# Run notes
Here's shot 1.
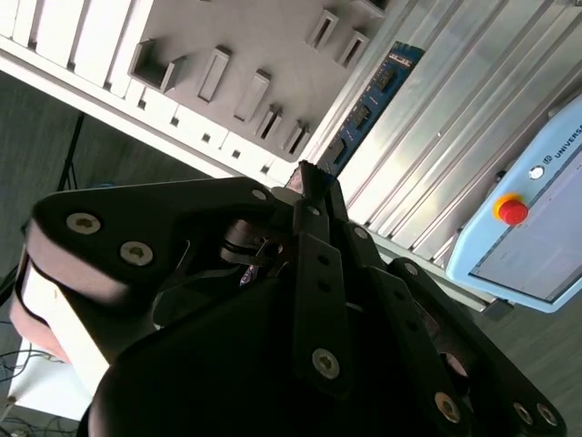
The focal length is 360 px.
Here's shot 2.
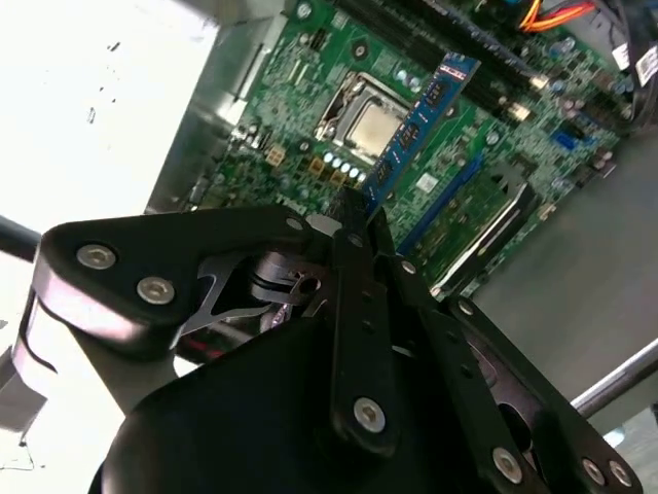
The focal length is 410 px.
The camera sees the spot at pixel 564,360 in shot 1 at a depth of 1942 millimetres.
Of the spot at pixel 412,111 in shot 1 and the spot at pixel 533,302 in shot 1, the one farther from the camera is the spot at pixel 533,302 in shot 1.
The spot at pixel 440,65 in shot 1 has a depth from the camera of 388 millimetres.
